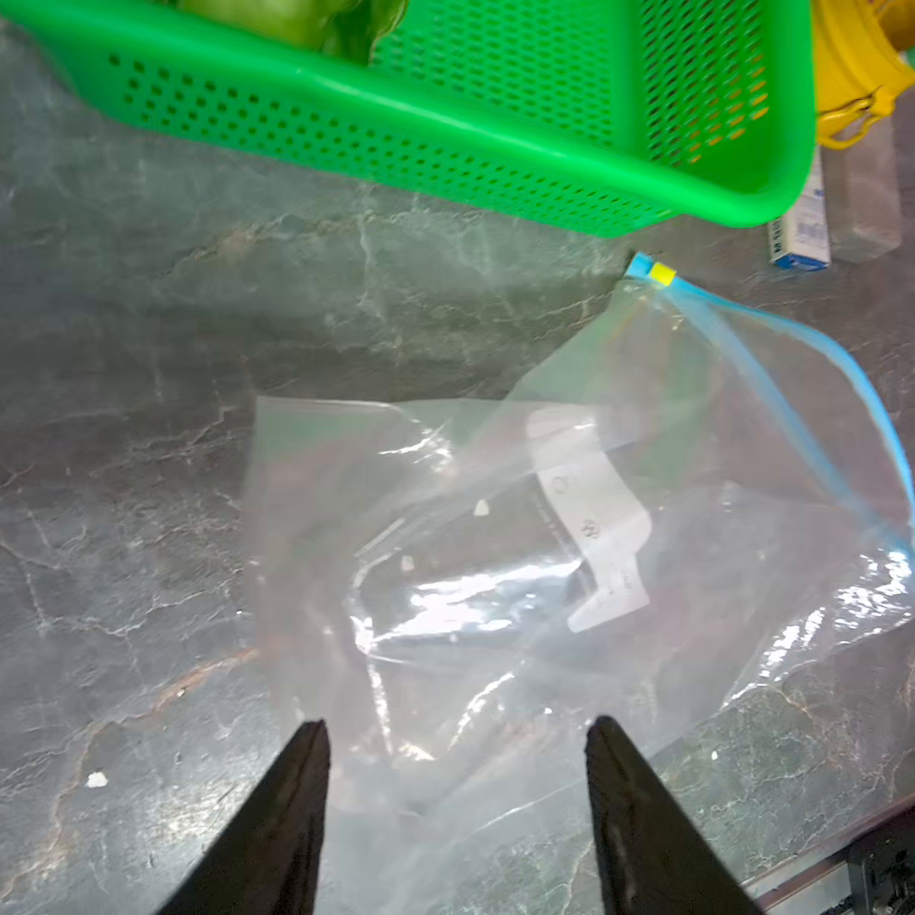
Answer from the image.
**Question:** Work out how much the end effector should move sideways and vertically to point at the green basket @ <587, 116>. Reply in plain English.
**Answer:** The in-plane displacement between the gripper axis and the green basket amounts to 8.2 centimetres right and 11.9 centimetres up.

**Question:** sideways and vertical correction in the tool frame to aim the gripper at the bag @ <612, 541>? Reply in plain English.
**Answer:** The sideways and vertical offset from the gripper's axis to the bag @ <612, 541> is 9.2 centimetres right and 9.4 centimetres down.

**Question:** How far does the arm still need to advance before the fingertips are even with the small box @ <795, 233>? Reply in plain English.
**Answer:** The gripper's remaining advance to be level with the small box @ <795, 233> is 34.5 centimetres.

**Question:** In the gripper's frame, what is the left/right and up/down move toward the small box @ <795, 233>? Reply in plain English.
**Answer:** The sideways and vertical offset from the gripper's axis to the small box @ <795, 233> is 25.0 centimetres right and 5.3 centimetres up.

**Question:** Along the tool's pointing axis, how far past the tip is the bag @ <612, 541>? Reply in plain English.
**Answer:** Moving straight along its axis, the tool tip reaches the level of the bag after 18.8 centimetres.

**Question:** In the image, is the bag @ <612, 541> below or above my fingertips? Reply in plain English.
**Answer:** In the image, the bag @ <612, 541> is above the fingertips.

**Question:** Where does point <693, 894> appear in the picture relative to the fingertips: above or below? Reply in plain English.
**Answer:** Point <693, 894> appears below the fingertips in the picture.

